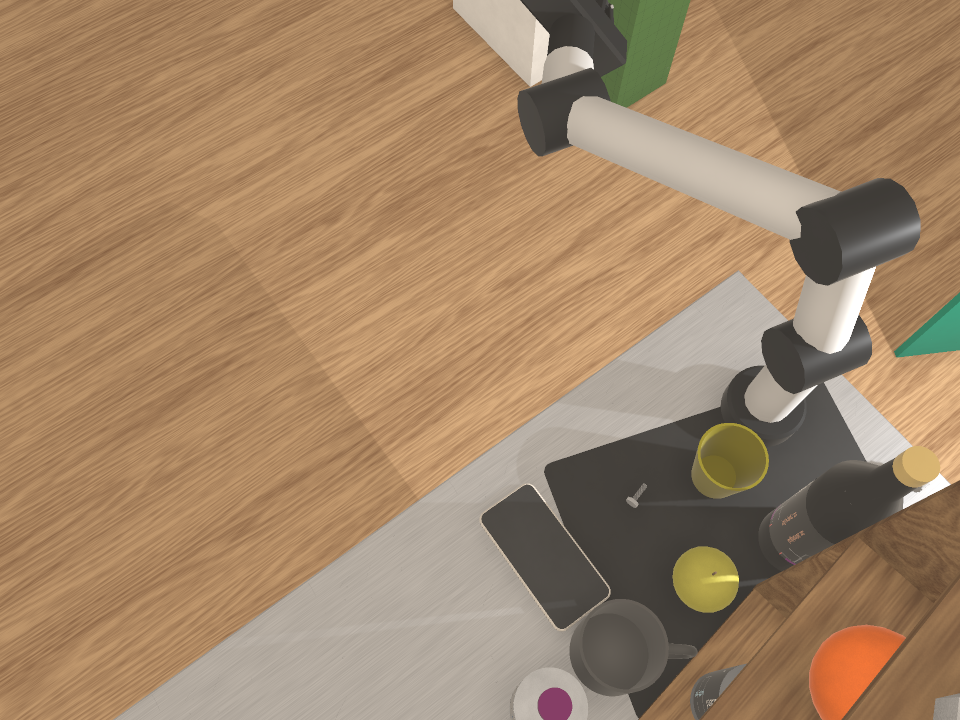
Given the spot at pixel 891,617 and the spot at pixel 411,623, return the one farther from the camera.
the spot at pixel 411,623
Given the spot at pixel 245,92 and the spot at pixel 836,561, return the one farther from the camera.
the spot at pixel 245,92
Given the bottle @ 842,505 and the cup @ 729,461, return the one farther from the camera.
the cup
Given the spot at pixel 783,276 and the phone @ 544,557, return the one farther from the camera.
the spot at pixel 783,276
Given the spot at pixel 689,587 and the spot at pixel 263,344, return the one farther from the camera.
the spot at pixel 263,344
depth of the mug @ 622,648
90.3 cm
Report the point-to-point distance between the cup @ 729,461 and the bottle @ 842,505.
22.7 cm
